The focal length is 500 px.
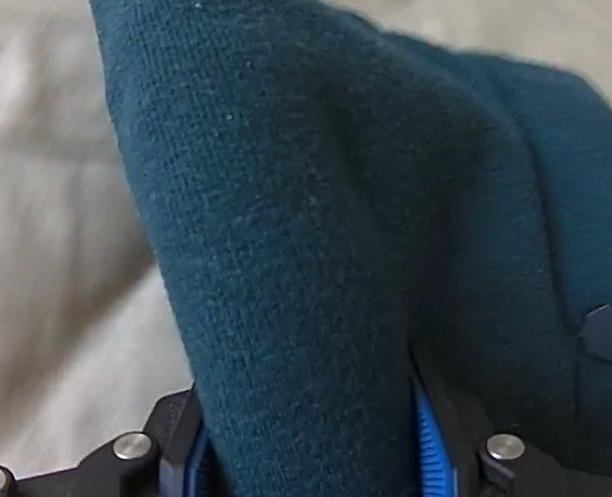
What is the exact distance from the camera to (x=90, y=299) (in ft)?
0.450

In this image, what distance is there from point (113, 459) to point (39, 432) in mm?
64

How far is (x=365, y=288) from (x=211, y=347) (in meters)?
0.030

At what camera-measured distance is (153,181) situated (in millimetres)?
91

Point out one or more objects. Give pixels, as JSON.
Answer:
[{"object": "dark teal knit sweater", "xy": [315, 188]}]

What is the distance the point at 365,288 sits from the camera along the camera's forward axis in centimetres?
9.3

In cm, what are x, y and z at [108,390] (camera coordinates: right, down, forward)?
(-5.6, 4.1, 13.1)

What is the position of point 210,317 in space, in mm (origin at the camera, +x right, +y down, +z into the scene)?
(-17, 12, 86)

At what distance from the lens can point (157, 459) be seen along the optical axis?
74 millimetres

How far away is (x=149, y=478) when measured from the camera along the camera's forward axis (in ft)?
0.233

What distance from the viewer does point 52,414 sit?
0.120m

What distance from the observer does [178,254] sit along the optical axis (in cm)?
8.9

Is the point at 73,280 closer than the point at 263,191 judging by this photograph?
No

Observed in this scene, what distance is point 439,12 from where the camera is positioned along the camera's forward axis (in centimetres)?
29.0

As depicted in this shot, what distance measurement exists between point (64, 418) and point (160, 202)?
0.075m
